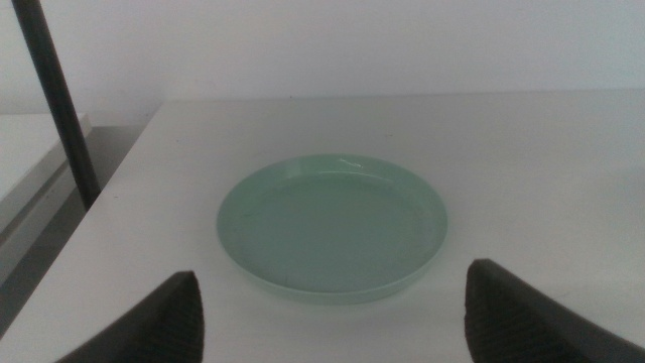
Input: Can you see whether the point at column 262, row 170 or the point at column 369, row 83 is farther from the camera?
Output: point at column 369, row 83
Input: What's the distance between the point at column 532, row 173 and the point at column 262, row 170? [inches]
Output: 10.5
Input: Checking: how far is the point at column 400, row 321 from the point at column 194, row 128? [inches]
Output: 14.8
